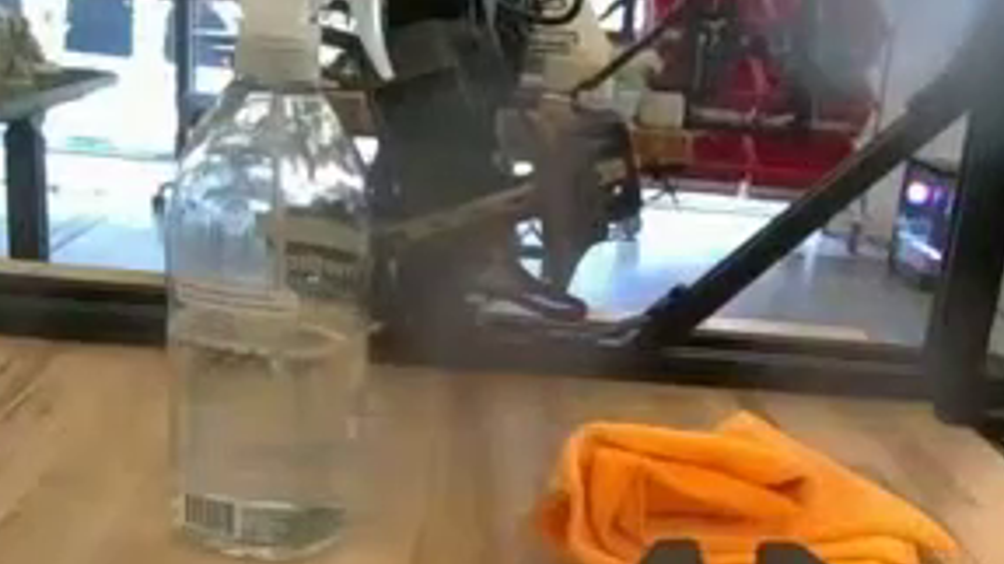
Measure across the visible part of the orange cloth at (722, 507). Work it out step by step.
Actual span ≈ 17.9 cm
Opposite edges: (536, 512), (904, 504)
Span in the image = √((904 − 536)² + (512 − 504)²) = 368 px
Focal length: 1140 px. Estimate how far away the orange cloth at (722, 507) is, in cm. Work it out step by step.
Distance from the camera = focal length × actual span ÷ span in the image = 1140 × 17.9 ÷ 368 = 55.5 cm
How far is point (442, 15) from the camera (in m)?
0.57
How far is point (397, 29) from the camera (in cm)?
56.5
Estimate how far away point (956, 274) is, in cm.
75.7
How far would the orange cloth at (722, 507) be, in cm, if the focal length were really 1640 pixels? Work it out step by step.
Distance from the camera = focal length × actual span ÷ span in the image = 1640 × 17.9 ÷ 368 = 79.8 cm
